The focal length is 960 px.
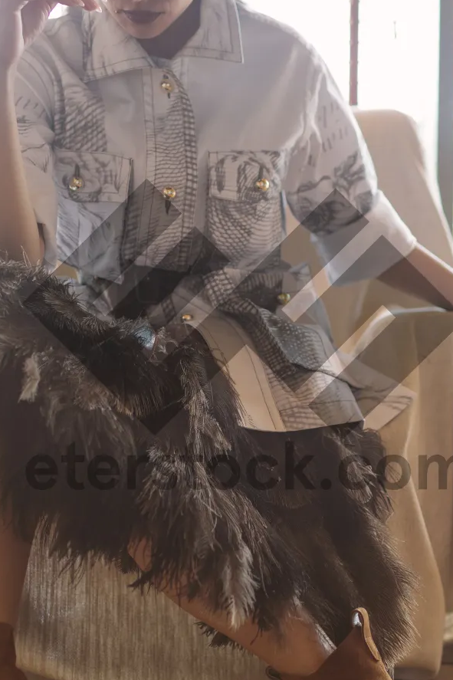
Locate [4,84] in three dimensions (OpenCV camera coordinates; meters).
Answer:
(-0.23, -0.27, 1.00)

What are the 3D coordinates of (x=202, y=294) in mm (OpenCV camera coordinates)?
(-27, -52, 1079)

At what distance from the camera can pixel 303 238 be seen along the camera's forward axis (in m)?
1.34

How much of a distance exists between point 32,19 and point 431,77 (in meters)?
1.49

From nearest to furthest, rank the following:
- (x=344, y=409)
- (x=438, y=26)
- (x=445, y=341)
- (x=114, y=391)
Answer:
(x=114, y=391)
(x=344, y=409)
(x=445, y=341)
(x=438, y=26)

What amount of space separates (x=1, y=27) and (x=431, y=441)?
741 mm

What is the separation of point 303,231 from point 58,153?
366 mm

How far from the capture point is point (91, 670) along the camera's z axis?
1.17 m

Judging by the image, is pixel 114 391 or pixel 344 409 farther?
pixel 344 409

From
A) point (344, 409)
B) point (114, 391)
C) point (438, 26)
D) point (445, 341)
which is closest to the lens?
point (114, 391)

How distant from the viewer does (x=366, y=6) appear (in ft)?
7.40

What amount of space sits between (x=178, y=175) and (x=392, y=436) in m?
0.40

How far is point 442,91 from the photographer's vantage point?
2.26 metres

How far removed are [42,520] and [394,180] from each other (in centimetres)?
86

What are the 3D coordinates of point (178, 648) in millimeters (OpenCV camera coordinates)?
(-57, 368, 1151)

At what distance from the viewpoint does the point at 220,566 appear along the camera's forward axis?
0.85m

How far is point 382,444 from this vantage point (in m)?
1.09

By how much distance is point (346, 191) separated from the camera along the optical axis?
1.21 metres

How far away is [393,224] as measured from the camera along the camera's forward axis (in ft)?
3.97

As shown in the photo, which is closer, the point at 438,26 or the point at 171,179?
the point at 171,179

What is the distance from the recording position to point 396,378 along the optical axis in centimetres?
121

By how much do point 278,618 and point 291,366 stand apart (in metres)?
0.27

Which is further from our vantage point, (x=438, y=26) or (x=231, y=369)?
(x=438, y=26)
